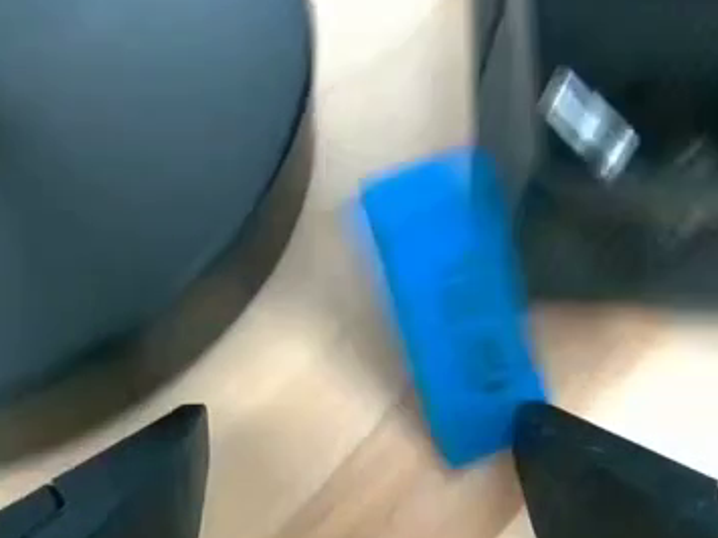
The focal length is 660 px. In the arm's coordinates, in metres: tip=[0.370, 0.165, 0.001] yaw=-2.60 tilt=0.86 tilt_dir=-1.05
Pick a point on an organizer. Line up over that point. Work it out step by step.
Organizer: at (706, 134)
Spot straight below the gripper: (365, 439)
Offset right in the image ≈ 0.062 m
Offset up in the image ≈ 0.049 m
Image right, in the arm's axes = (cos(yaw), sin(yaw)) = (cos(-2.60), sin(-2.60)) = (-0.857, -0.516)
Image up, in the arm's axes = (-sin(yaw), cos(yaw)) = (0.516, -0.857)
Move = offset right × image right + offset up × image up = 0.062 × (-0.857, -0.516) + 0.049 × (0.516, -0.857) = (-0.028, -0.074) m
Target = tip + move = (0.370, 0.165) + (-0.028, -0.074) = (0.342, 0.091) m
Distance to move = √((-0.028)² + (-0.074)²) = 0.079 m
Lined up already (within 0.02 m)? 0.079 ≥ 0.02, so no
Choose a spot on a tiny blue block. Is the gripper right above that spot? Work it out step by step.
Tiny blue block: at (452, 332)
Spot straight below the gripper: (365, 439)
Offset right in the image ≈ 0.013 m
Offset up in the image ≈ 0.012 m
Image right, in the arm's axes = (cos(yaw), sin(yaw)) = (cos(-2.60), sin(-2.60)) = (-0.857, -0.516)
Image up, in the arm's axes = (-sin(yaw), cos(yaw)) = (0.516, -0.857)
Move = offset right × image right + offset up × image up = 0.013 × (-0.857, -0.516) + 0.012 × (0.516, -0.857) = (-0.005, -0.017) m
Target = tip + move = (0.370, 0.165) + (-0.005, -0.017) = (0.365, 0.148) m
Distance to move = √((-0.005)² + (-0.017)²) = 0.018 m
Lined up (within 0.02 m)? 0.018 < 0.02, so yes
